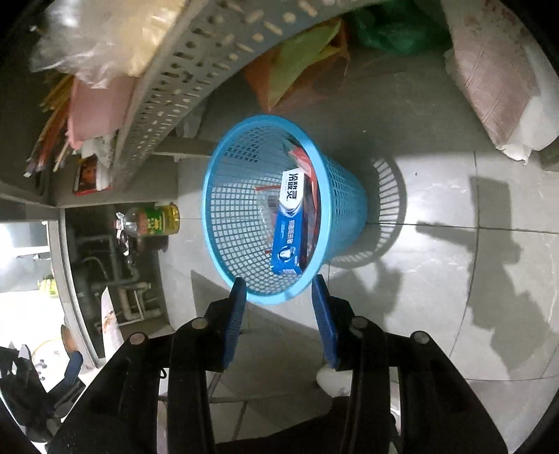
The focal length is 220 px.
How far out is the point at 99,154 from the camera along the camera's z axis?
49.8 cm

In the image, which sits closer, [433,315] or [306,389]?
[433,315]

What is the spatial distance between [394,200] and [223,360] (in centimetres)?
36.0

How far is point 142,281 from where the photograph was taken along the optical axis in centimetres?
135.9

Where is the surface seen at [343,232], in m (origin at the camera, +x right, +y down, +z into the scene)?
(0.087, 0.002, 0.270)

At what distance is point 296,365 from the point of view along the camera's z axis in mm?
538

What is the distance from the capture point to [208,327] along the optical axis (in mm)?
77

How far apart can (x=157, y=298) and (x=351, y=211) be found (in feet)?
5.704

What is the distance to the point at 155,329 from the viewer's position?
134.4 centimetres

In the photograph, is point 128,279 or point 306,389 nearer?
point 306,389

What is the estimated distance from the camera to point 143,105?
163 millimetres

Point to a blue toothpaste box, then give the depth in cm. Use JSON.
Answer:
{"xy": [288, 224], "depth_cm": 32.5}

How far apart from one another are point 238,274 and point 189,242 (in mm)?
713

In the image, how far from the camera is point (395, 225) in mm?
333

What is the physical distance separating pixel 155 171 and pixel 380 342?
110.9 cm

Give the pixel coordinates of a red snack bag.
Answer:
(309, 175)

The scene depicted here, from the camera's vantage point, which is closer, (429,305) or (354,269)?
(429,305)

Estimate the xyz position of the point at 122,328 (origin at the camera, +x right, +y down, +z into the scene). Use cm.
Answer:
(-121.1, 77.0, 123.5)

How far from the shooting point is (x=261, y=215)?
0.423 meters
